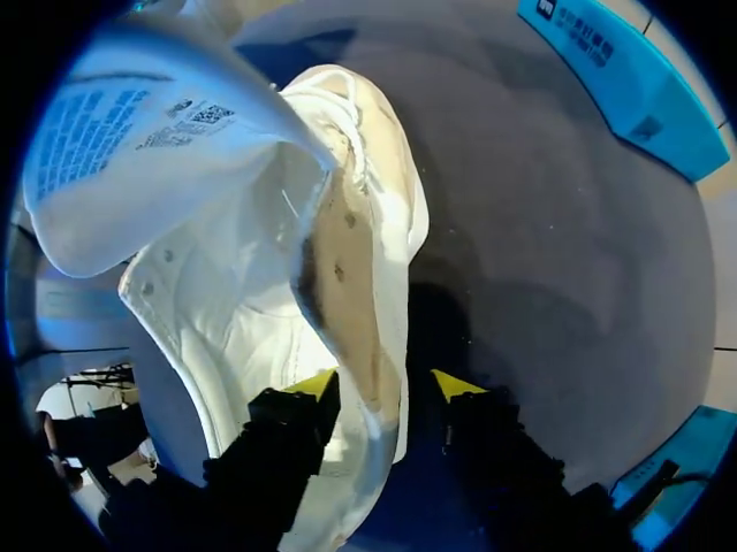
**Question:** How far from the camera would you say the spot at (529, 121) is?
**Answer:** 15.5 centimetres.

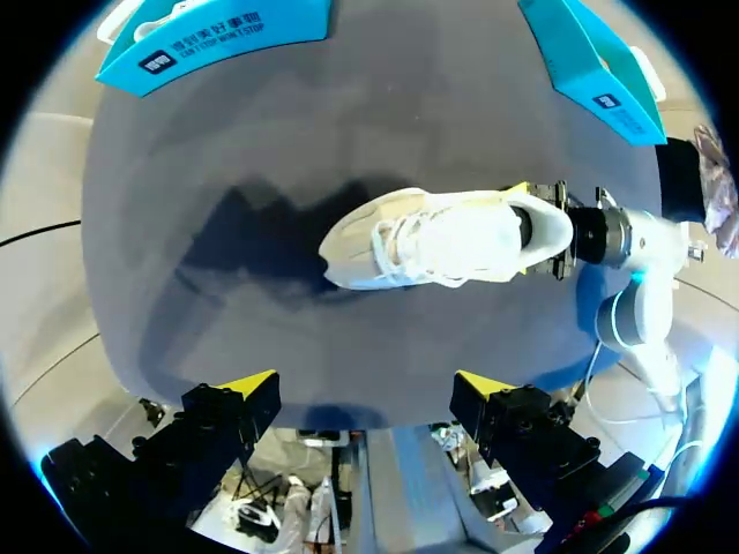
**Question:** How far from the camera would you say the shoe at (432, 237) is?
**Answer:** 20.6 centimetres.

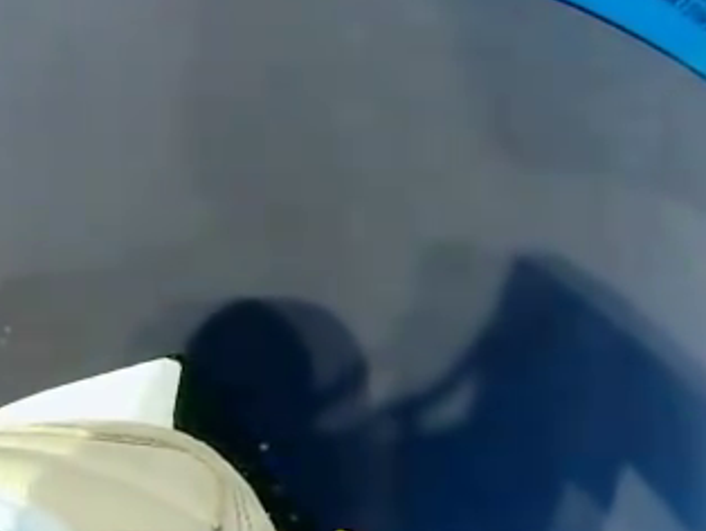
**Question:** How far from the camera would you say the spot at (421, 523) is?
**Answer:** 16.6 centimetres.

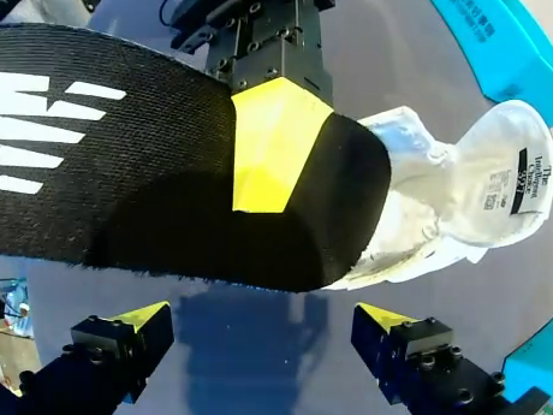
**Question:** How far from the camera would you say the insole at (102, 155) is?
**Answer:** 4.7 centimetres.

